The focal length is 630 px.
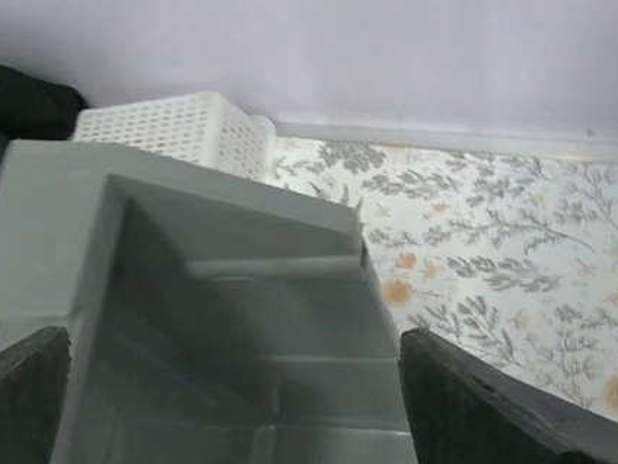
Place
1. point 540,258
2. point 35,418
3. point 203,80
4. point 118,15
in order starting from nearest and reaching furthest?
point 35,418, point 540,258, point 118,15, point 203,80

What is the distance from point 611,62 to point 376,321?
0.409 metres

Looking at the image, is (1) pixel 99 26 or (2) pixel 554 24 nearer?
(2) pixel 554 24

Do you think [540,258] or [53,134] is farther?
[53,134]

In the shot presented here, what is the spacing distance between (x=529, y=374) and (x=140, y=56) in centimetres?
57.1

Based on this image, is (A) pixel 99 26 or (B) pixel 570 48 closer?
(B) pixel 570 48

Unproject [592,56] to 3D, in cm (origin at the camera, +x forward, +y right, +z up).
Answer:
(60.2, 25.1, 15.6)

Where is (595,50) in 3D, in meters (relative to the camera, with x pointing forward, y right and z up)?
(0.594, 0.250, 0.159)

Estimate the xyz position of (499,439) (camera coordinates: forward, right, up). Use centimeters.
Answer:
(9.4, 2.7, -3.0)

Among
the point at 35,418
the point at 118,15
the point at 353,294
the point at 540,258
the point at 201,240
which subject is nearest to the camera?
the point at 35,418

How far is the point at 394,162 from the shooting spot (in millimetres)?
740

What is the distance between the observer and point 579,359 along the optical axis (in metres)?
0.588

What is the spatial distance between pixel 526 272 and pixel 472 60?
212 mm

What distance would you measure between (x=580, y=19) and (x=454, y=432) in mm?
543

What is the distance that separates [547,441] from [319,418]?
1.644 feet

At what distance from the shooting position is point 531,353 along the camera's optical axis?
600 millimetres

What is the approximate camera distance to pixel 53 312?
0.204m

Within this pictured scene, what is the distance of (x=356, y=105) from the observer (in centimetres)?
75.4

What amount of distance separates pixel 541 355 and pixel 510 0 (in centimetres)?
31.4

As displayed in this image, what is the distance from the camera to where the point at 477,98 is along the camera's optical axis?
68.9 centimetres

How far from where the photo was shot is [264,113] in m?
0.816

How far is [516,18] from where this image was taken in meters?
0.585

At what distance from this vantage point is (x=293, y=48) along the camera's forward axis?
694 mm
